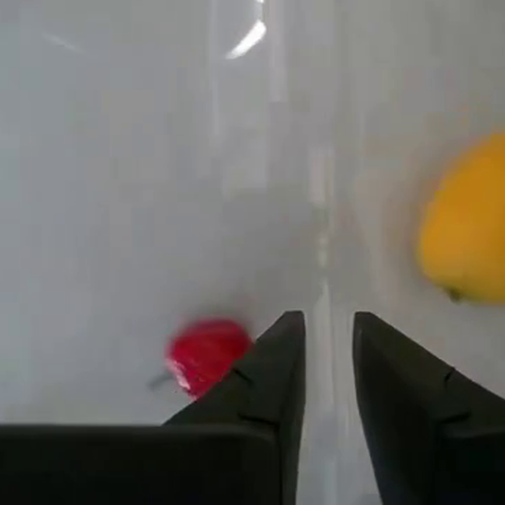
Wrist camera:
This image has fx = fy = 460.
Question: In this photo, which edge of the red berry faces toward the orange fruit at column 504, row 215: left or right?
[1] right
[2] left
Answer: [1] right

Question: Suppose the red berry slid a tiny bit right within the picture. Would its on-screen distance from the orange fruit at column 504, row 215 grow?
[1] no
[2] yes
Answer: [1] no

